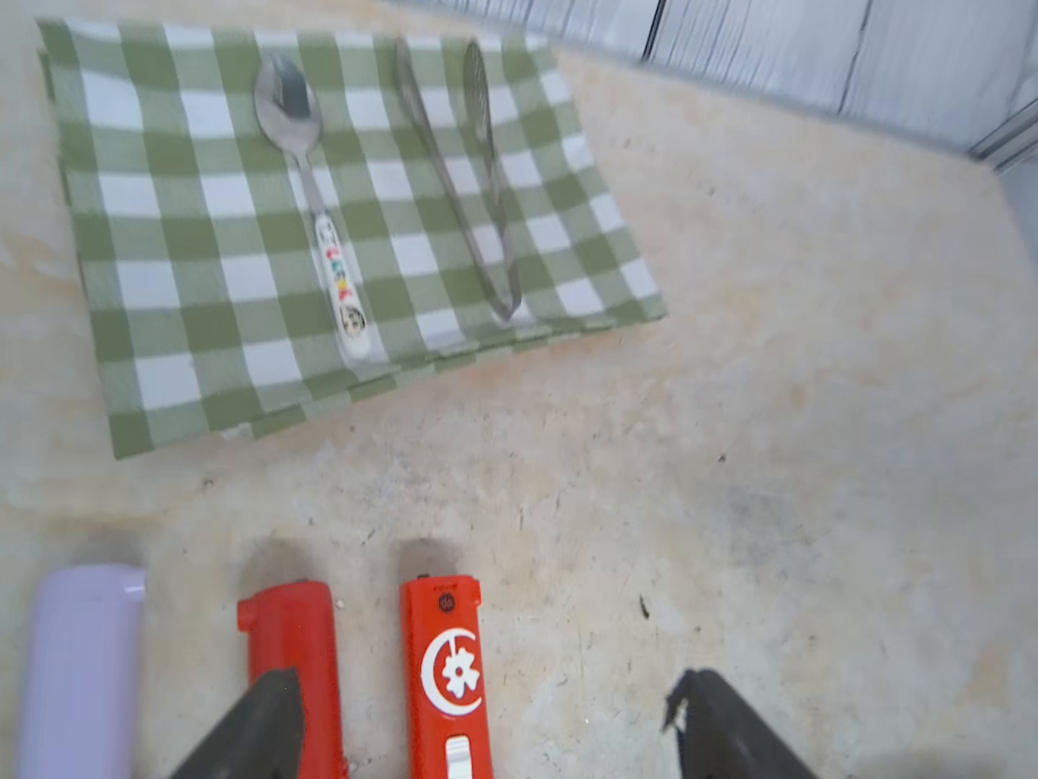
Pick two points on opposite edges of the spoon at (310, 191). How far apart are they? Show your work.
Actual size ≈ 17.7 cm
Edge pixels: (270, 56), (361, 358)
Apparent size = √((361 - 270)² + (358 - 56)²) = 315 px
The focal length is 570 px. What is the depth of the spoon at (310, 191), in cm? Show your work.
Distance from the camera = focal length · actual size / apparent size = 570 · 17.7 / 315 = 32.0 cm
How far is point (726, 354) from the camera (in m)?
0.395
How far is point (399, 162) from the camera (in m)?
0.348
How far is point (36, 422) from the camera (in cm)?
25.2
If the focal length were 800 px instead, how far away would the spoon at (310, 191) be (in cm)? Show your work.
Distance from the camera = focal length · actual size / apparent size = 800 · 17.7 / 315 = 45.0 cm
